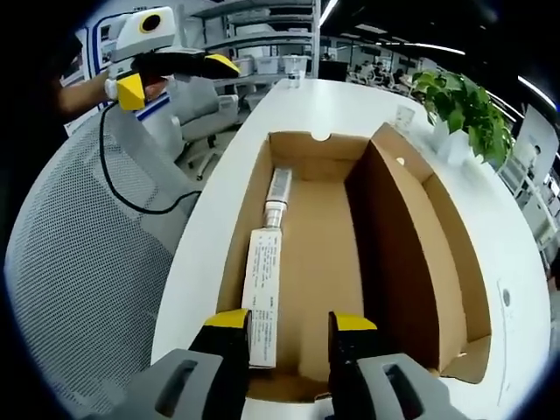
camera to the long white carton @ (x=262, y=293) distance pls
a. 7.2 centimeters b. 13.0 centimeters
b.
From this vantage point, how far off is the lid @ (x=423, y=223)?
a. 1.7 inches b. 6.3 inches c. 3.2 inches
b.
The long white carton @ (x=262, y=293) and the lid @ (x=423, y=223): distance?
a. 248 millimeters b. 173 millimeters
b.
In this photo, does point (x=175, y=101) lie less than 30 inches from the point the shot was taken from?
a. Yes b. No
b.
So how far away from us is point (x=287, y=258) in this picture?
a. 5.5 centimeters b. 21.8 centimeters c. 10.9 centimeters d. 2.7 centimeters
b.
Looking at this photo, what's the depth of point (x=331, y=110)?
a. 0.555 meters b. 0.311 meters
a.
